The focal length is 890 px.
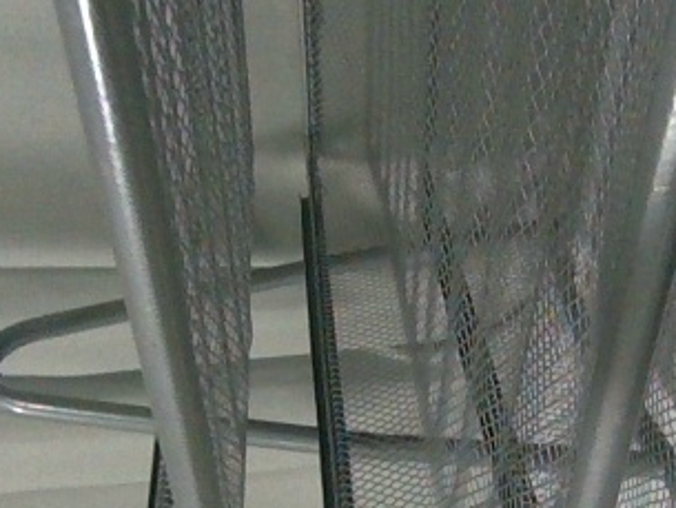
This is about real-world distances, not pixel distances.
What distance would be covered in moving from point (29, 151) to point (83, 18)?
1.274 ft

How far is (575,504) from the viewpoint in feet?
0.349

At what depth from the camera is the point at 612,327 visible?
9.2 cm

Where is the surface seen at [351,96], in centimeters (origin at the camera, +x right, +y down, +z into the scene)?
(0.7, -7.5, 43.8)

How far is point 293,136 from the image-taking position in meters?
0.468

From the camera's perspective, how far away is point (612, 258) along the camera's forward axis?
90mm

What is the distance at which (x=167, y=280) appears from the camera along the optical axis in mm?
97

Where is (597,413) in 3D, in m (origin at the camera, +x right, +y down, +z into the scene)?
(0.030, 0.018, 0.098)

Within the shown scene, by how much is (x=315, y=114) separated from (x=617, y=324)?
0.363 m

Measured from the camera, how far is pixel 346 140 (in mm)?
449

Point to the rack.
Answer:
(477,305)

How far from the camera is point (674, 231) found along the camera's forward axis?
8.6cm

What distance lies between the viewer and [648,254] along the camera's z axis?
0.087 meters
